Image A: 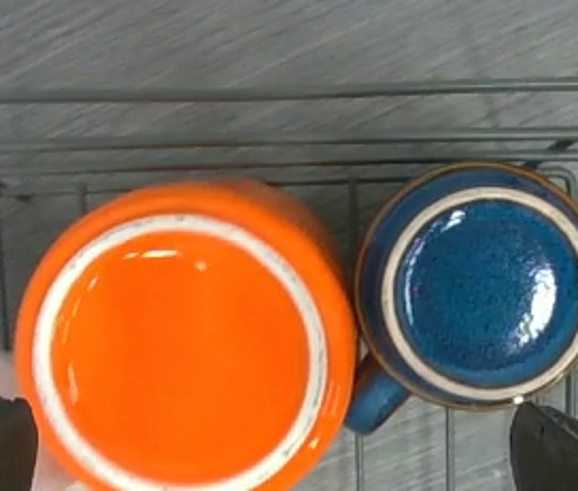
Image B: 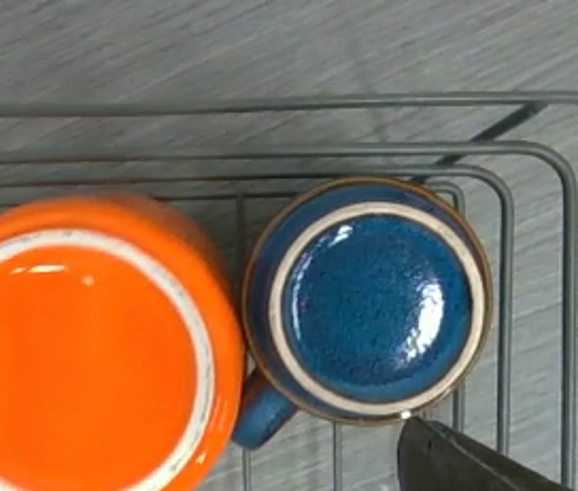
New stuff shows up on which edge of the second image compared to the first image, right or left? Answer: Right.
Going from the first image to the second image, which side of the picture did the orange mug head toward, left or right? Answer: Left.
